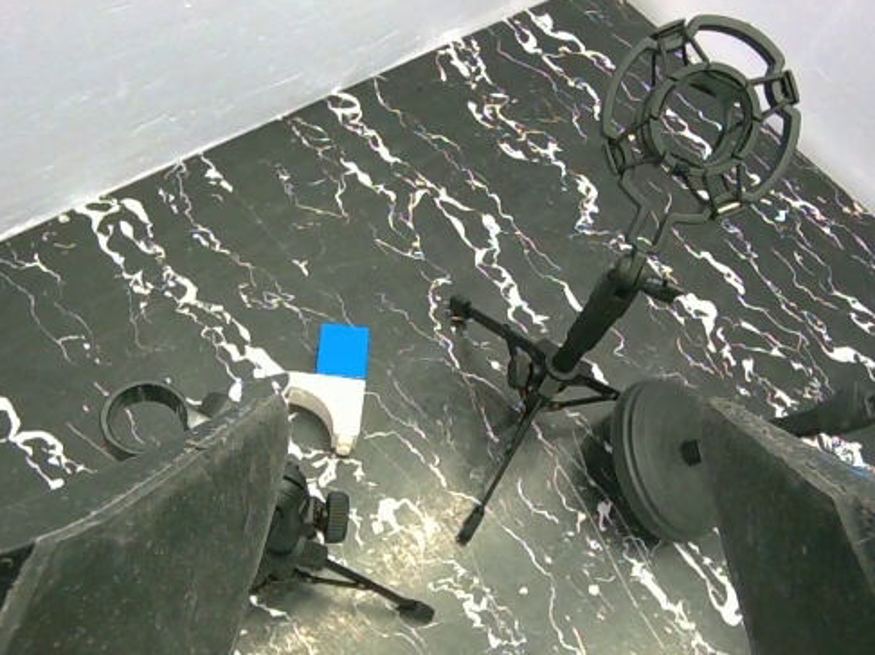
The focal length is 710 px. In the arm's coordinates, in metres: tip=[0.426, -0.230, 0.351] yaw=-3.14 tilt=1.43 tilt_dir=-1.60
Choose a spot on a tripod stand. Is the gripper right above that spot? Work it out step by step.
Tripod stand: pixel (717, 179)
Where the gripper would land: (360, 638)
Gap right in the picture ~ 0.128 m
Gap up in the picture ~ 0.177 m
Picture right, in the arm's axes = (cos(yaw), sin(yaw)) = (cos(-3.14), sin(-3.14)) = (-1.000, -0.002)
Picture up, in the arm's axes = (-sin(yaw), cos(yaw)) = (0.002, -1.000)
Move = gap right * picture right + gap up * picture up = 0.128 * (-1.000, -0.002) + 0.177 * (0.002, -1.000) = (-0.128, -0.177) m
Goal = tip + move = (0.426, -0.230) + (-0.128, -0.177) = (0.298, -0.407) m
Length of the move = sqrt((-0.128)**2 + (-0.177)**2) = 0.218 m
Lined up (within 0.02 m)? 0.218 >= 0.02, so no
